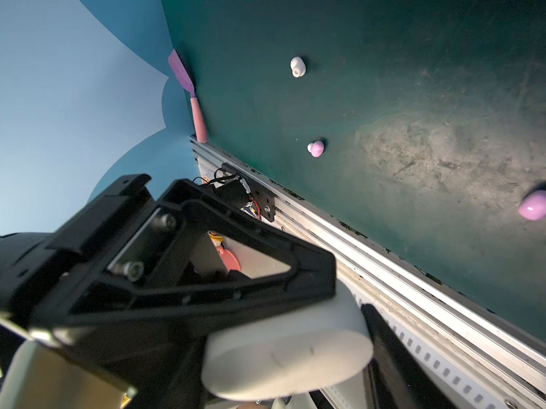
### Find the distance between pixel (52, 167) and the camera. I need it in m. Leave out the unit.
0.56

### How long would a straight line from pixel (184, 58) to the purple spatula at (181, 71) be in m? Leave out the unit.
0.03

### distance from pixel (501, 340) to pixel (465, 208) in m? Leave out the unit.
0.13

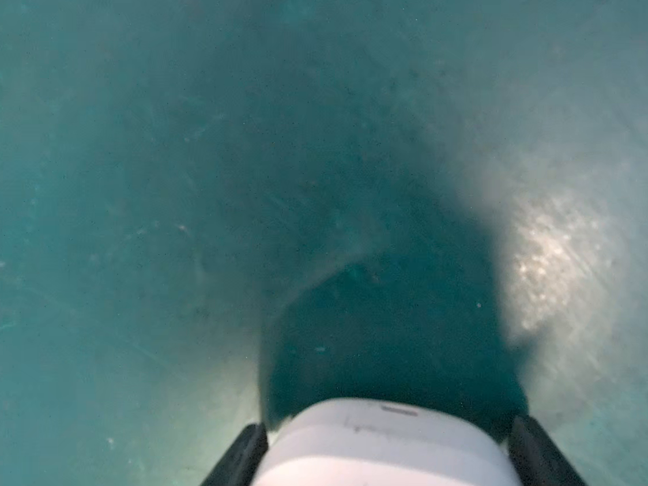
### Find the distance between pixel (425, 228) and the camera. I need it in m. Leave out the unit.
0.08

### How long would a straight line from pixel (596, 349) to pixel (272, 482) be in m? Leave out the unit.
0.07

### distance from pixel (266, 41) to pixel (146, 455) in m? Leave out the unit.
0.11

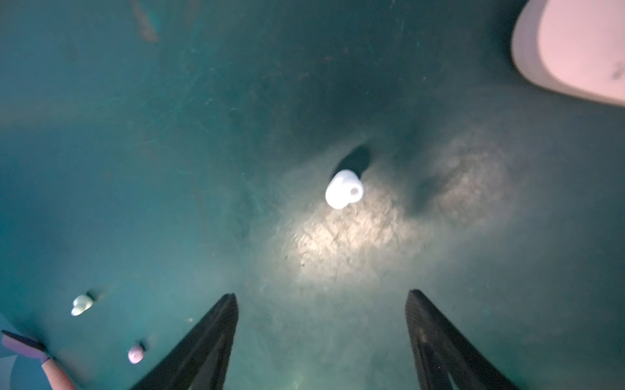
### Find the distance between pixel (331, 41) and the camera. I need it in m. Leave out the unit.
0.11

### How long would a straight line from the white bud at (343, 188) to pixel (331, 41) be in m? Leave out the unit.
0.07

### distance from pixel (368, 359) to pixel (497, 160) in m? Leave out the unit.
0.16

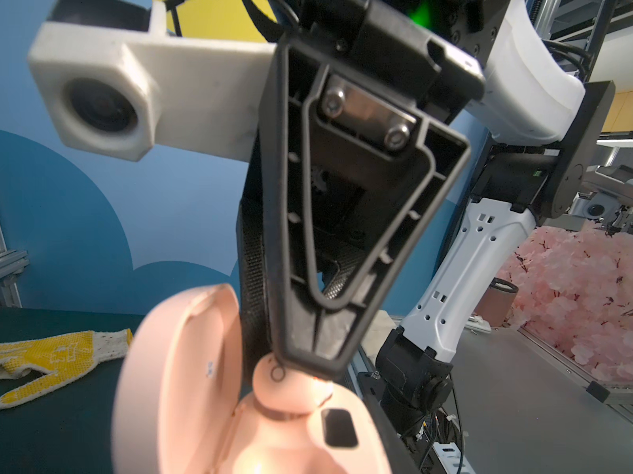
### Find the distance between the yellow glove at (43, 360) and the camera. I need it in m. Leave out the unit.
0.36

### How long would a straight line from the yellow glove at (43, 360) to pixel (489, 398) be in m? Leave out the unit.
0.77

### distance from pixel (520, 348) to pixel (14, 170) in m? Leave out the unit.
1.16

